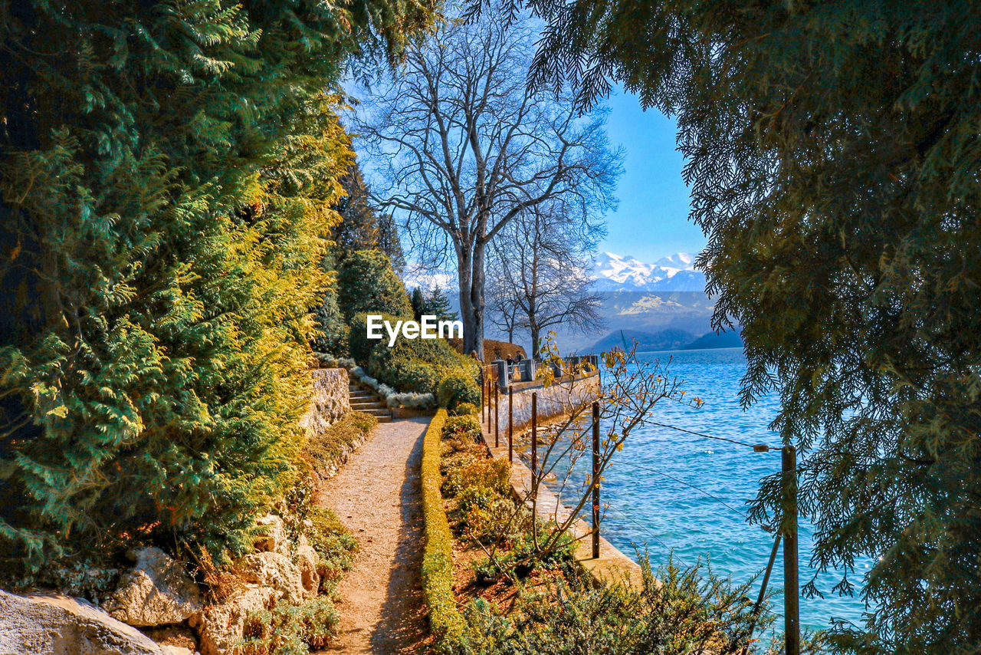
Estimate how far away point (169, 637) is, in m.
2.84
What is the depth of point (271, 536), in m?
3.90
